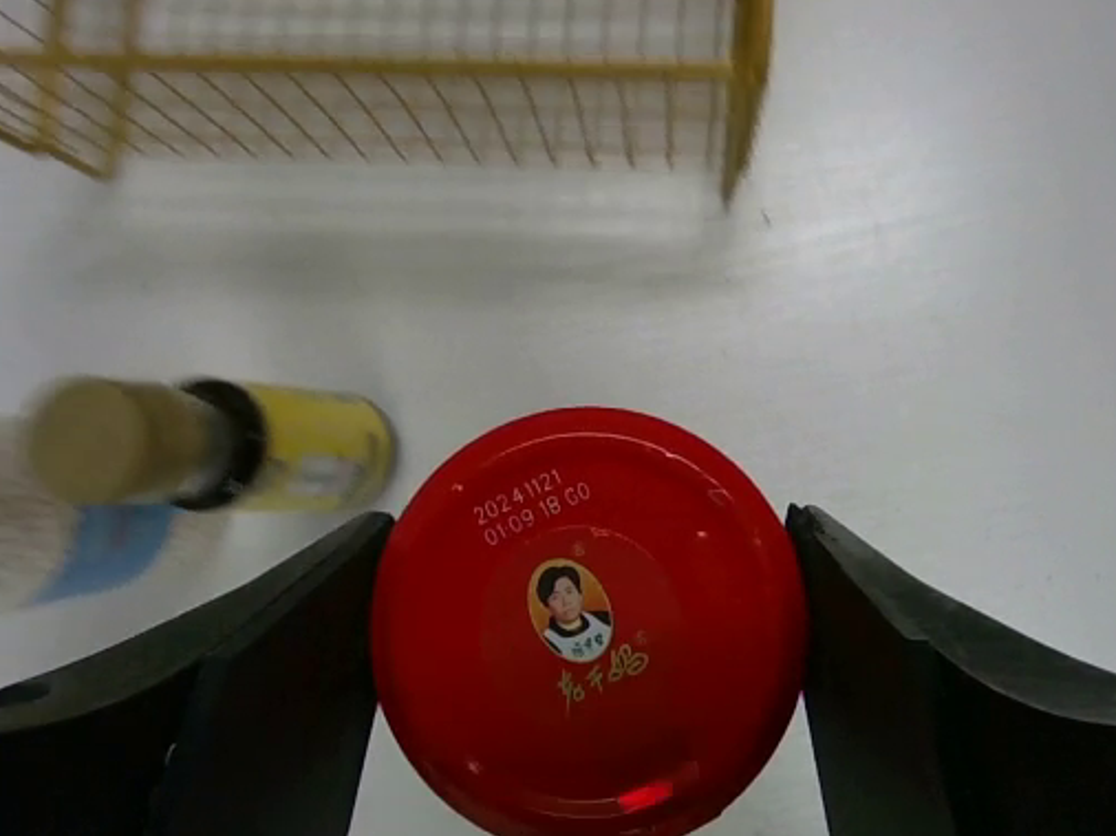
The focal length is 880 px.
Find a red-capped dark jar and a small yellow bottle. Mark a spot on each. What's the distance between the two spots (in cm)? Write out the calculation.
Red-capped dark jar: pixel (587, 634), depth ≈ 11.7 cm
Small yellow bottle: pixel (206, 442), depth ≈ 20.9 cm
Difference in the image plane ≈ 9.8 cm
Depth difference = 20.9 − 11.7 = 9.2 cm
Distance = √(difference in the image plane² + depth difference²) = √(9.8² + 9.2²) = 13.4 cm
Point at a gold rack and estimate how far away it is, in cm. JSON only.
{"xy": [406, 20], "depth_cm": 34.4}
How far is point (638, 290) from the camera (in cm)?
33.3
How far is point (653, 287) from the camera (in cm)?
33.2
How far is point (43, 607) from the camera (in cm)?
33.9
